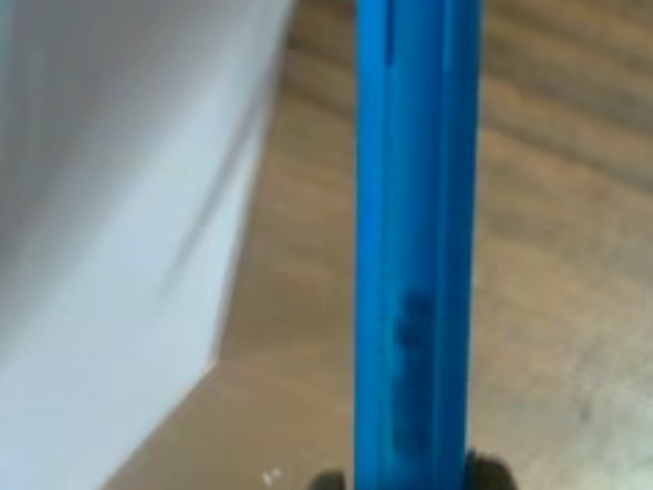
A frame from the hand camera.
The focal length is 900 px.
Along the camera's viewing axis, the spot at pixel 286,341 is 20 cm out.
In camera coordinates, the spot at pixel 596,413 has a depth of 18 cm.
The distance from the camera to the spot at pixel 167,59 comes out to 13 cm.
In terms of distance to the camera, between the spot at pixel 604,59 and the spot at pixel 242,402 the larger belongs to the spot at pixel 242,402.
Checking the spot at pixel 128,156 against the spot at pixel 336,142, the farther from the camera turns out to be the spot at pixel 336,142.
